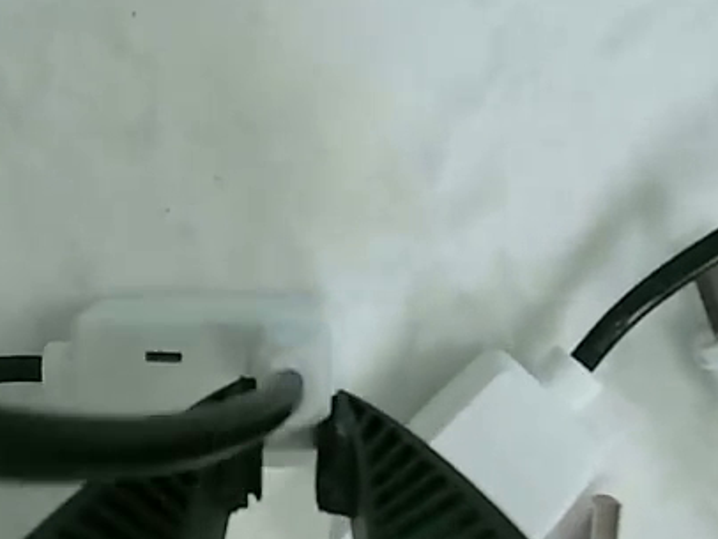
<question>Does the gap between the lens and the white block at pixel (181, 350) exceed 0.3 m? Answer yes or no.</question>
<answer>No</answer>
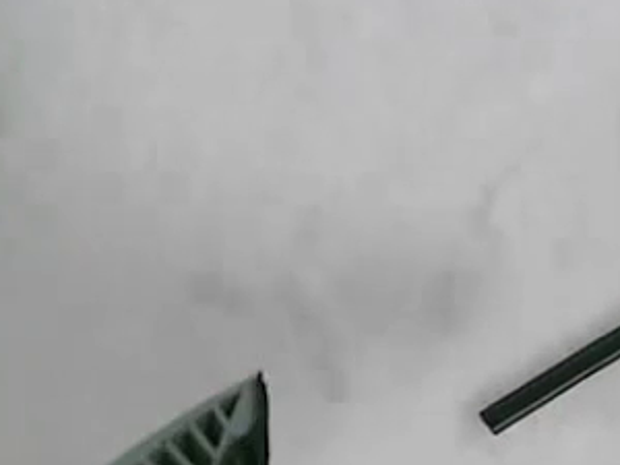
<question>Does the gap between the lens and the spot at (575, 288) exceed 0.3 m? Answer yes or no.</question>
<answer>No</answer>
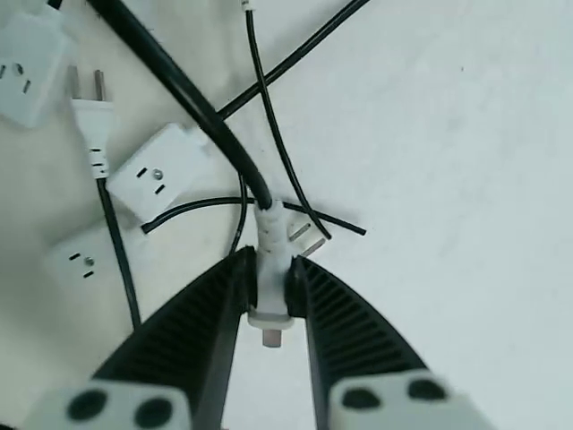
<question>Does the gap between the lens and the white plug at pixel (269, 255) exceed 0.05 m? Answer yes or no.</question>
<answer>Yes</answer>
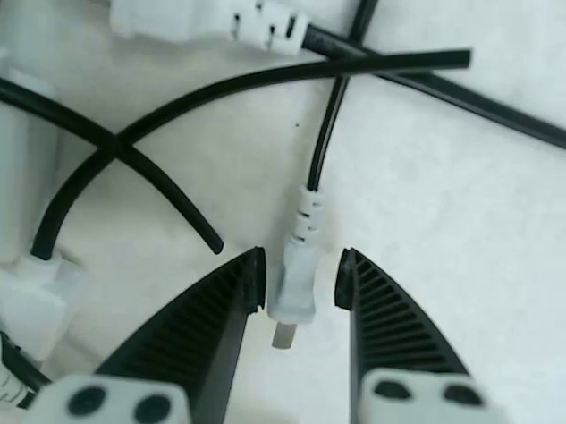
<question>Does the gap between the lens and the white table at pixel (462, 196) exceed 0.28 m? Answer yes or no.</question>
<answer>No</answer>
